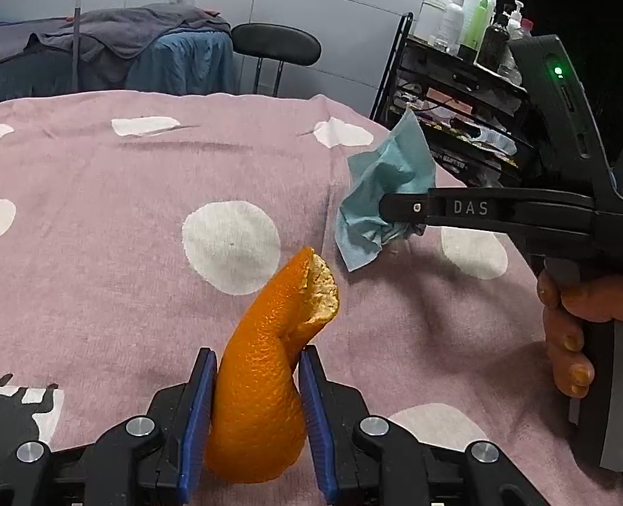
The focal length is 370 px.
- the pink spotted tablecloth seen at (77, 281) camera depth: 17.8 cm.
